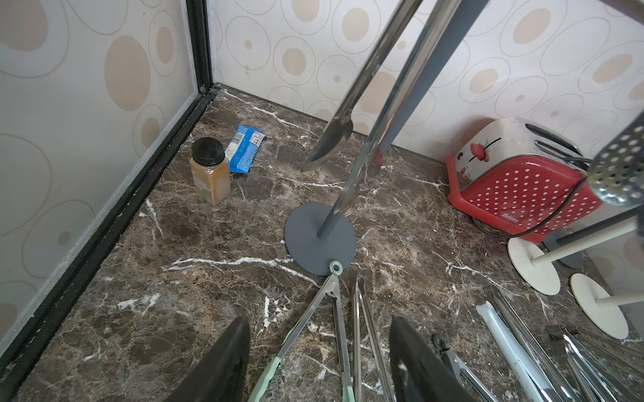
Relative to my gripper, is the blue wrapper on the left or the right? left
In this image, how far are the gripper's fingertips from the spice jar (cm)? 28.8
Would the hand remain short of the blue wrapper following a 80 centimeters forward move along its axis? No.
